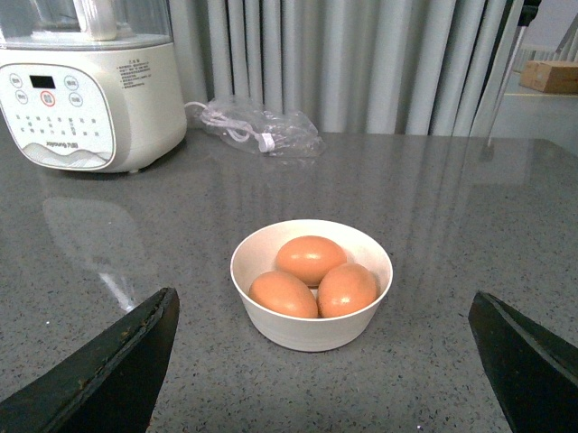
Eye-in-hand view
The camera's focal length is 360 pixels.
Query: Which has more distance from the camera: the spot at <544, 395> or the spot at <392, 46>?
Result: The spot at <392, 46>.
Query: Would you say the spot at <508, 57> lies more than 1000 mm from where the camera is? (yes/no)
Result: No.
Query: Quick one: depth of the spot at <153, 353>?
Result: Approx. 85 mm.
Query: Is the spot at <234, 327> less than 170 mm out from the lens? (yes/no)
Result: No.
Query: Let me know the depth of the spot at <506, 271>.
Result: Approx. 332 mm.
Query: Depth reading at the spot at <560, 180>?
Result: Approx. 516 mm.
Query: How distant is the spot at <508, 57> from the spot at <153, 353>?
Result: Approx. 760 mm.
